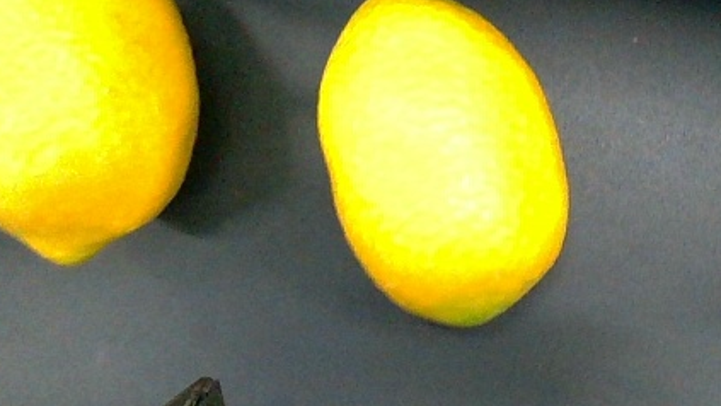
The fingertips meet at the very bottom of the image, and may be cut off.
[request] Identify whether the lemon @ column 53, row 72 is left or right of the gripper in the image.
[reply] Going by the photo, left.
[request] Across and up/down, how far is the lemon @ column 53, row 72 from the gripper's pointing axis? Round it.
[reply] It's 10 centimeters to the left and 3 centimeters up in the gripper's frame.
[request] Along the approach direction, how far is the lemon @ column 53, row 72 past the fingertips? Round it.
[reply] Roughly 8 centimeters.
